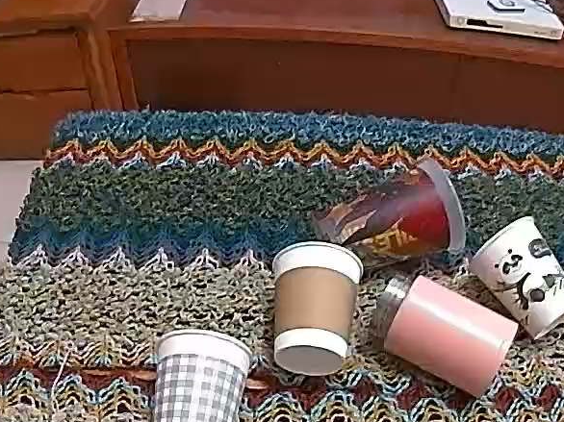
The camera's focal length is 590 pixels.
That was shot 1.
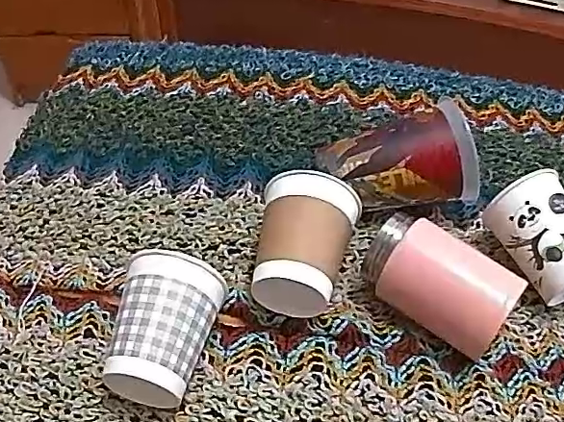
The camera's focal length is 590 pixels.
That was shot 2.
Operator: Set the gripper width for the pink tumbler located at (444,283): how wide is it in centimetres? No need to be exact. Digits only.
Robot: 6
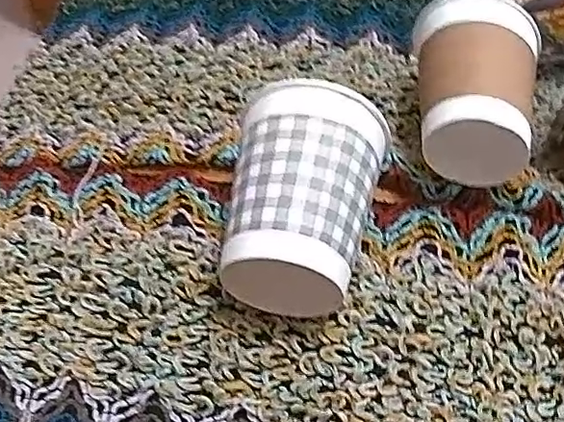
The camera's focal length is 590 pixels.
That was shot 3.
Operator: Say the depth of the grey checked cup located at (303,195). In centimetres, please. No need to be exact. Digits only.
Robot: 23
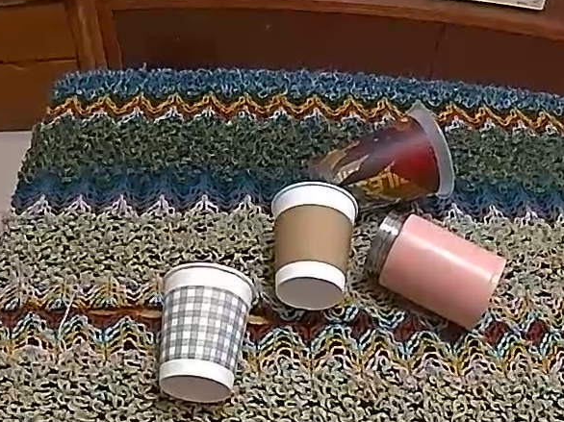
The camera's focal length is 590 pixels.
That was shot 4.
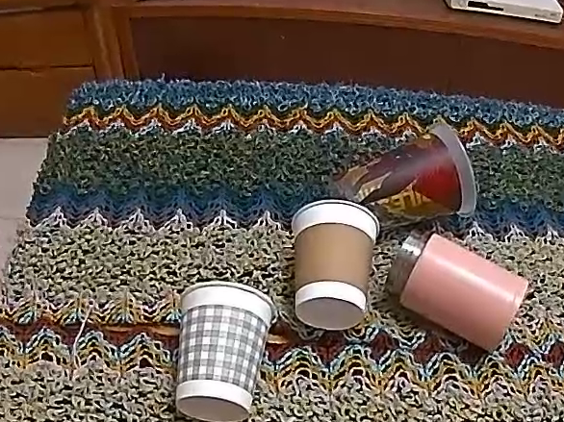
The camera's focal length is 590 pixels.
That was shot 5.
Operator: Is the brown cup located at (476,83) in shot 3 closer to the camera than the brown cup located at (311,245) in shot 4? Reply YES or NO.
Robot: YES
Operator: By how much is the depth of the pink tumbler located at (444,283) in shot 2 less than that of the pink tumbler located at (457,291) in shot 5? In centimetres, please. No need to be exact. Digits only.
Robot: 6
